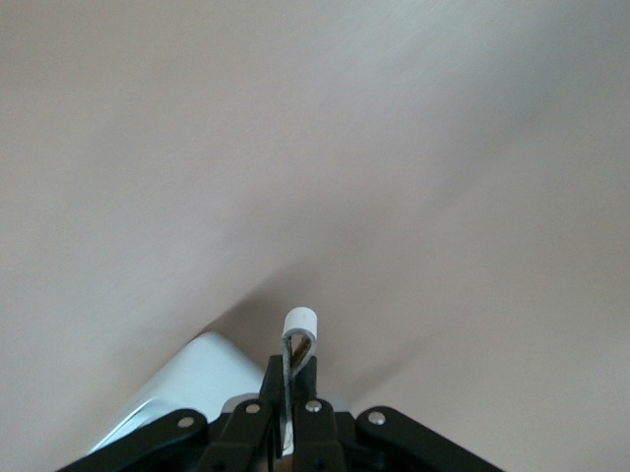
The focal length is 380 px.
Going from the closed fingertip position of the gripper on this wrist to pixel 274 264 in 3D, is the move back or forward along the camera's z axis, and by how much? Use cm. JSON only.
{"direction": "forward", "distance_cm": 20.2}

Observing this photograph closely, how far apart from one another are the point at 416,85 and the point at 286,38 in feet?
0.37

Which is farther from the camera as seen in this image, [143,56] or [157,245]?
[157,245]

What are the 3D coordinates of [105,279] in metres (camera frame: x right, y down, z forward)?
(-0.212, 0.042, 0.379)

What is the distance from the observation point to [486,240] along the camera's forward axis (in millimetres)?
348

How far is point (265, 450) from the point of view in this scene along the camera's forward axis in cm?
10.9

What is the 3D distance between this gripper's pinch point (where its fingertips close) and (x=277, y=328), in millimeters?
225

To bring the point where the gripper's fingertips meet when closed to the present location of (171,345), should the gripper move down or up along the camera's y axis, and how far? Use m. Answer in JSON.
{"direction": "down", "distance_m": 0.053}

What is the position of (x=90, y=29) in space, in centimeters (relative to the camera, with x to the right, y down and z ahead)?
(-19.0, -17.5, 31.6)

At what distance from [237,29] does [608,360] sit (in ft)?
1.52

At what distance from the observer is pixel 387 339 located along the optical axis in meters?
0.38

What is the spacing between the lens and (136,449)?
0.10 metres

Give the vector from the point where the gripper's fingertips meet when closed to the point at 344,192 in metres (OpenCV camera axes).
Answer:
(0.035, -0.101, 0.179)

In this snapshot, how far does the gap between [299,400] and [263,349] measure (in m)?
0.28

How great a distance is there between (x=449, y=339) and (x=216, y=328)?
9.25 inches

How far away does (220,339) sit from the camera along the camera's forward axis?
0.38 metres

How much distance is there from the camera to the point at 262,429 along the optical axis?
10.7cm

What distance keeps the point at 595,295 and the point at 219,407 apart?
1.169 feet

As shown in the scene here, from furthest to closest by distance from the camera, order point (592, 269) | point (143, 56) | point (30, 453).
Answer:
1. point (30, 453)
2. point (592, 269)
3. point (143, 56)

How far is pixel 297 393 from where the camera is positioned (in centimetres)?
12.8

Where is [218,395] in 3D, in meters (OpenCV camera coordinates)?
(-0.084, 0.134, 0.321)

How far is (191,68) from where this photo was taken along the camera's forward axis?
321mm

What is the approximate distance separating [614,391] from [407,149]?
1.071ft

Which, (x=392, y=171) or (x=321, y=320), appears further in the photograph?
(x=321, y=320)

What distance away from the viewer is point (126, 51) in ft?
1.05

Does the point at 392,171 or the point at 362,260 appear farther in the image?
the point at 362,260

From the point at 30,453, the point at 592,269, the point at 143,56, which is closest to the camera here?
the point at 143,56
